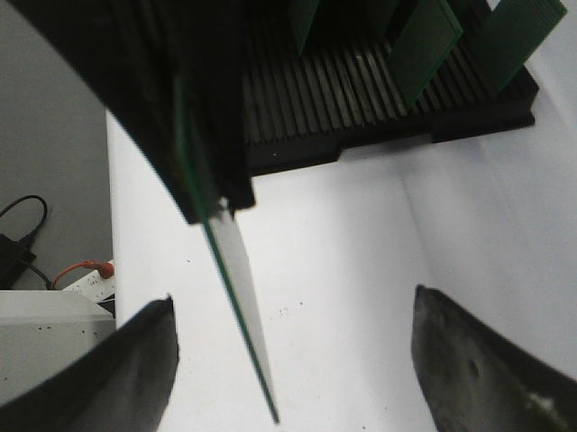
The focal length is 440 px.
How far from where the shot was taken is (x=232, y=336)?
33.0 centimetres

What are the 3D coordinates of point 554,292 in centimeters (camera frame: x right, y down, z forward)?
(20.1, 6.5, 33.5)

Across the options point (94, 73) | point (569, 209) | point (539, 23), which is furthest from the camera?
point (569, 209)

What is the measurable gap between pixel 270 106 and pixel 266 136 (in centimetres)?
3.1

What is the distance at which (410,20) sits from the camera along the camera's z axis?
1.164 ft

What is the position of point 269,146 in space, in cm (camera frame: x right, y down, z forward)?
(-1.3, -4.8, 35.8)

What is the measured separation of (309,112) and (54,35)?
29.9 centimetres

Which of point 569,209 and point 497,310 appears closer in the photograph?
point 497,310

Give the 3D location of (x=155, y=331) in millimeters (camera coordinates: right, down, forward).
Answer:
(-29, 28, 99)

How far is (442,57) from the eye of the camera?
32.2cm

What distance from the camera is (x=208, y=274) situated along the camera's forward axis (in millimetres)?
348

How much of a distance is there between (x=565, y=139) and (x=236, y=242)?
369 mm

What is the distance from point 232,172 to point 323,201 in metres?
0.278

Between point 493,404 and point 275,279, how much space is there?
27.5 cm

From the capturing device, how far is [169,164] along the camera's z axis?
9.1 cm

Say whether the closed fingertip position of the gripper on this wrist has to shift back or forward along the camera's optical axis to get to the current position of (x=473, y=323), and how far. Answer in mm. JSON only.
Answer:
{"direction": "back", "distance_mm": 23}

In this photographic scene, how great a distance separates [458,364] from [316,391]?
0.803 ft

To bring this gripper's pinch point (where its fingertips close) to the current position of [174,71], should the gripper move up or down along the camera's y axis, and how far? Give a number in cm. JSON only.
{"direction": "up", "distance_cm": 5.7}

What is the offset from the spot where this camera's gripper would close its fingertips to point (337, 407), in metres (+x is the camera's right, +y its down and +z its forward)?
(0.033, 0.107, 0.192)

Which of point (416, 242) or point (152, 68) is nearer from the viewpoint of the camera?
point (152, 68)

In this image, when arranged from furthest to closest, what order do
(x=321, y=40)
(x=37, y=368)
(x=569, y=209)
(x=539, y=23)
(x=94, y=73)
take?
(x=37, y=368), (x=321, y=40), (x=569, y=209), (x=539, y=23), (x=94, y=73)

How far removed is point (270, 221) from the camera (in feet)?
1.196

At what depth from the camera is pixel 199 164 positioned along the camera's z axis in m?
0.091

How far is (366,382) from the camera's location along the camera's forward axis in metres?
0.314

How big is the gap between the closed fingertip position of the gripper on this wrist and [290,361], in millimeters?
220

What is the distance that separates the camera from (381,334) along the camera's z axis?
12.87 inches
